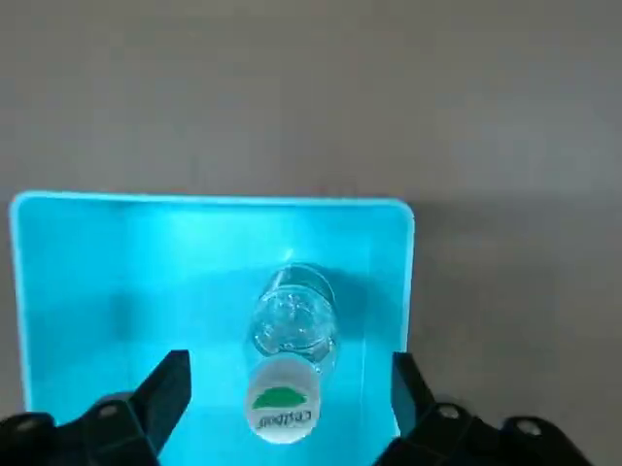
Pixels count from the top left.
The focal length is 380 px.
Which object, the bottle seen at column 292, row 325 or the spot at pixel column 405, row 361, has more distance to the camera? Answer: The bottle seen at column 292, row 325 is farther.
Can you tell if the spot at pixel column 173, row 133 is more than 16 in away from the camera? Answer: No
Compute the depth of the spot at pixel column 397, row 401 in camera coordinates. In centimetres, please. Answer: It's roughly 12.7 cm from the lens.
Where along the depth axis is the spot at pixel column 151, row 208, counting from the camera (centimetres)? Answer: That's 31.5 cm.
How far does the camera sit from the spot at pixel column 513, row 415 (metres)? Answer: Close to 0.340 m.
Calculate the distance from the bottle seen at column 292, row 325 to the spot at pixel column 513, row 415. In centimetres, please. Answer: Somewhere around 26.2 cm.
